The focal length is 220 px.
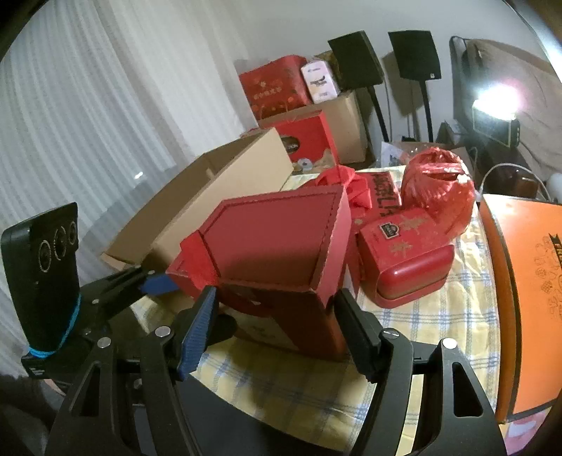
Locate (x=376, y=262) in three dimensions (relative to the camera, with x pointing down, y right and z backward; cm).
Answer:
(2.4, 7.9, -15.6)

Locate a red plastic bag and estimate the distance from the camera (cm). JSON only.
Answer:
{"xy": [439, 193], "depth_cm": 15.8}

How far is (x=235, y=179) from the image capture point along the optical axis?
1.053ft

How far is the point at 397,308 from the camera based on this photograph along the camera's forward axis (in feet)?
0.56

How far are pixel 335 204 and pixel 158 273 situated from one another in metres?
0.16

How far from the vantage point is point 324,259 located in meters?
0.11

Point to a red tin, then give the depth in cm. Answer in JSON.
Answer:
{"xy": [407, 260], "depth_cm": 14.2}

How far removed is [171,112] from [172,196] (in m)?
0.23

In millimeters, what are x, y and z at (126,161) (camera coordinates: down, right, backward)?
(-201, -420, -481)

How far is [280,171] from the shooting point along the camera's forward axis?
426mm

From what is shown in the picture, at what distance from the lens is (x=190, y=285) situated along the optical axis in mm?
150

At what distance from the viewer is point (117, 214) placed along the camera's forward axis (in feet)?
1.67

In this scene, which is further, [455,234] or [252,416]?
[455,234]

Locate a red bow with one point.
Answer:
[348,182]

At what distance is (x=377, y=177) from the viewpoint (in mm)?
304

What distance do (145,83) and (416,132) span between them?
1.14m

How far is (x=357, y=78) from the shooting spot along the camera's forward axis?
59.6 centimetres

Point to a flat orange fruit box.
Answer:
(527,288)

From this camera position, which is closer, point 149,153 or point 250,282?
point 250,282

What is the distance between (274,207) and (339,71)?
2.648 feet

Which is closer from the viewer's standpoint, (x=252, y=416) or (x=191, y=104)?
(x=252, y=416)
